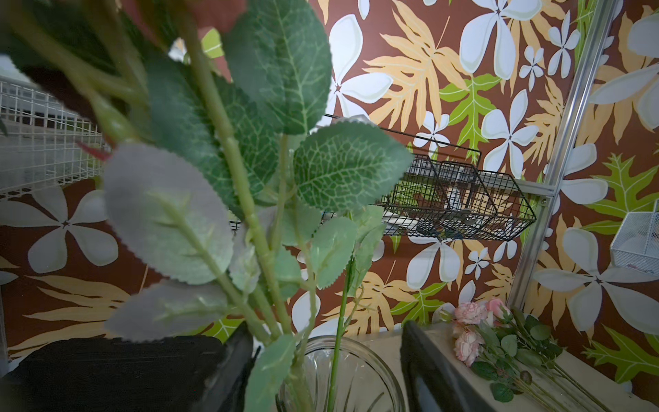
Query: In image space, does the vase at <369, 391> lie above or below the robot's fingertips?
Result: below
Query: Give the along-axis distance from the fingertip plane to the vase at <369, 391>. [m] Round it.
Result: 0.04
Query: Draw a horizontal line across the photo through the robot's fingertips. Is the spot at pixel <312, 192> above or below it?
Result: above
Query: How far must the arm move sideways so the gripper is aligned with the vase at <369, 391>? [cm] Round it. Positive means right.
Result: 3
